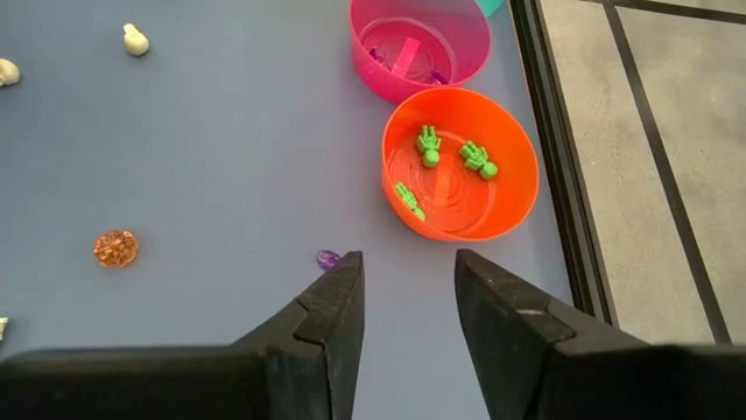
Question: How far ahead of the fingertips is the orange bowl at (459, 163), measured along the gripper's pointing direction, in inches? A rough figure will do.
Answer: Around 8 in.

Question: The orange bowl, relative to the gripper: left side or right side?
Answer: Right.

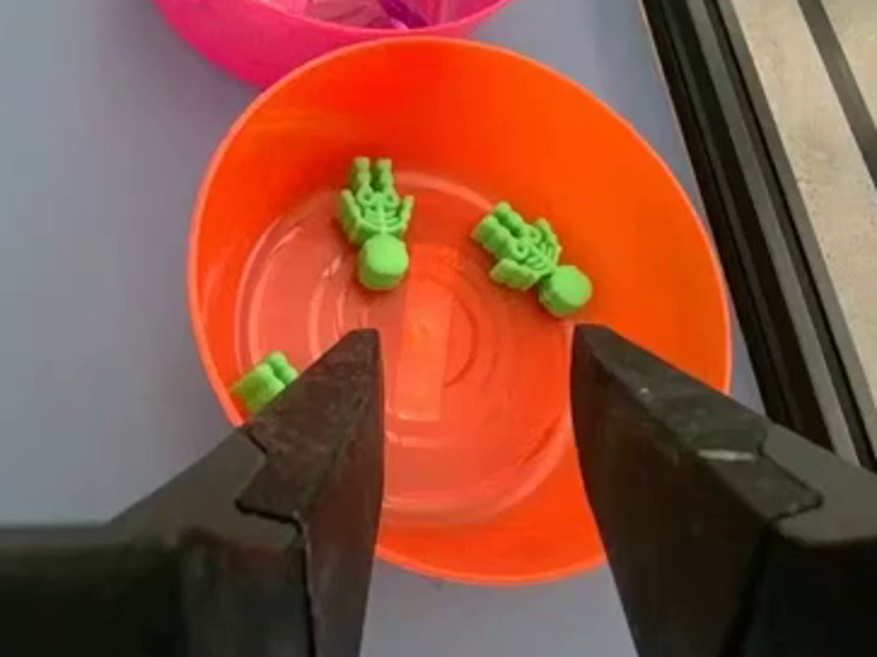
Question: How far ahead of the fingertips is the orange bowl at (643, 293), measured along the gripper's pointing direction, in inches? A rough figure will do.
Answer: Around 3 in.

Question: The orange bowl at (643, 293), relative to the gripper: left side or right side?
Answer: Right.

